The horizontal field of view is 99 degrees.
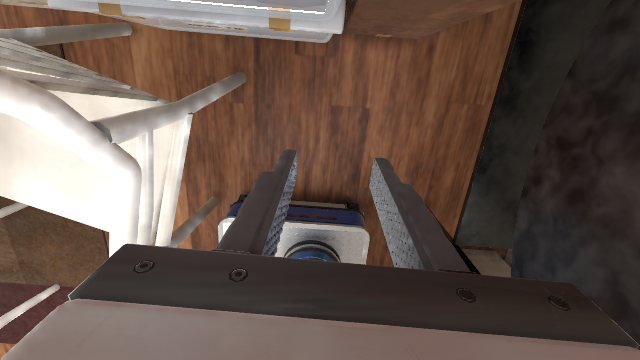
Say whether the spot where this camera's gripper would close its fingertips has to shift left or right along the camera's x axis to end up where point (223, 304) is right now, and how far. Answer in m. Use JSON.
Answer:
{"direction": "left", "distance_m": 0.032}

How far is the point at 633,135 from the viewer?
0.34m

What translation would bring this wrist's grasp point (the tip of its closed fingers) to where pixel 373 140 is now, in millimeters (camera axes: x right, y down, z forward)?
(207, -152, 919)

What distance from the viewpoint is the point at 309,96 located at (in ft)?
3.50

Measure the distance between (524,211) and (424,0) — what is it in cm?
43.4

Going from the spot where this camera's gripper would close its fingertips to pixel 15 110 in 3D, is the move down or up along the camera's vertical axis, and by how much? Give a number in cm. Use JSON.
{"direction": "up", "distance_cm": 6.5}

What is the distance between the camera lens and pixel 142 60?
40.52 inches

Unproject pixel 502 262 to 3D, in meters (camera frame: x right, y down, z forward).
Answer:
(0.806, 0.365, 1.224)

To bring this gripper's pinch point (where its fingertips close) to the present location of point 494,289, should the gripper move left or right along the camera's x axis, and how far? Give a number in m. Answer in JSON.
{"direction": "right", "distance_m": 0.036}

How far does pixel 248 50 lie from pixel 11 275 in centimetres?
163.3

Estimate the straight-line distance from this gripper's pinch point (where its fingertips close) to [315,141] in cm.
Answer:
93.5

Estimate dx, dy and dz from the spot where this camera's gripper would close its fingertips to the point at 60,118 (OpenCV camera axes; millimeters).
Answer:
(-313, -63, 115)

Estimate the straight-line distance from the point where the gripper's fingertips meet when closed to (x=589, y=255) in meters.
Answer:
0.42

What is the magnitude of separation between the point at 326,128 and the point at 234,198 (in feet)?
1.67

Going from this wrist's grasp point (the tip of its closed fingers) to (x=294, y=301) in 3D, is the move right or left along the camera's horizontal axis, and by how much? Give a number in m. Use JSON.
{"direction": "left", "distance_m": 0.017}

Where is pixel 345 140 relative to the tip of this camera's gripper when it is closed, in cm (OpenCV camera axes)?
(9.3, -15.2, 92.0)

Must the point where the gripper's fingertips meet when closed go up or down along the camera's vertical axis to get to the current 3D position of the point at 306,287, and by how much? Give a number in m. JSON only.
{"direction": "down", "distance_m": 0.035}

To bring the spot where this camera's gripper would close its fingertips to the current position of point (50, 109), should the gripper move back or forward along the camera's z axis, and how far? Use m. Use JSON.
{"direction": "forward", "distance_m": 0.104}

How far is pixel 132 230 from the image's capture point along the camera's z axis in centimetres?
49.0

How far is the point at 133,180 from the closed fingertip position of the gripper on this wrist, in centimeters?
38.9
